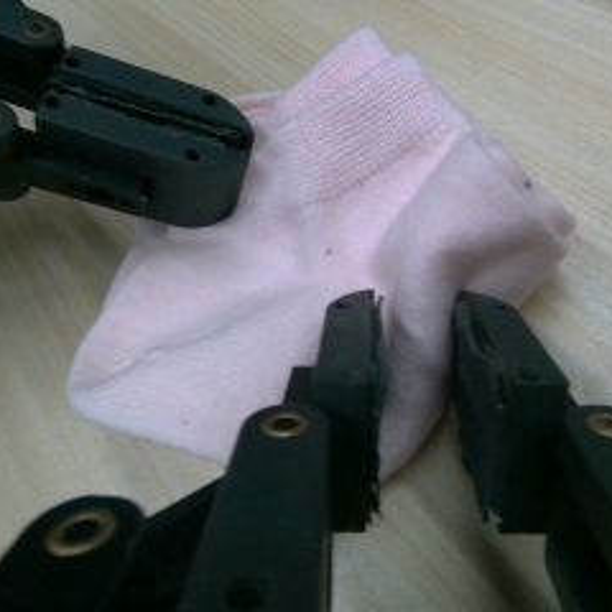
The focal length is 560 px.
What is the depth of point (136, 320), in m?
0.107
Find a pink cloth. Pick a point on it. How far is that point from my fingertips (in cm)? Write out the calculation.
Where the fingertips would meet: pixel (412, 337), depth ≈ 11.2 cm
Pink cloth: pixel (391, 205), depth ≈ 10.2 cm
Forward = object depth − fingertip depth = 10.2 − 11.2 = -1.0 cm
Right of the fingertips ≈ -0.5 cm
Down from the fingertips ≈ -2.5 cm
Total distance = √(forward² + right² + down²) = √((-1.0)² + (-0.5)² + (-2.5)²) = 2.7 cm
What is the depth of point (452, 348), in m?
0.091
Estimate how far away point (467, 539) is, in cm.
10.1
